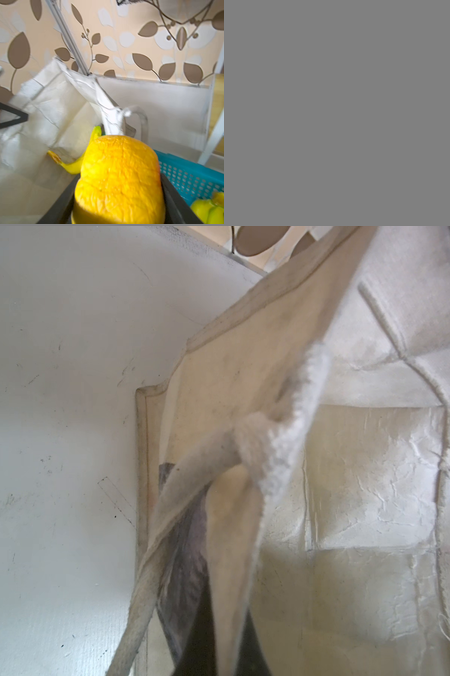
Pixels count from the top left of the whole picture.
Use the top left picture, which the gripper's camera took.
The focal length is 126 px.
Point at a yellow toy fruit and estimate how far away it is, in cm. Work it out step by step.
Pixel: (119, 174)
Edges: (80, 177), (160, 177)
Size in the image = 160 - 80 = 80 px
True size ~ 4.7 cm
Depth = focal length * true size / size in the image = 126 * 4.7 / 80 = 7.4 cm
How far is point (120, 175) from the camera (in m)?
0.067
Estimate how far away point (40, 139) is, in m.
0.328
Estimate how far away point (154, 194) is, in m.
0.066
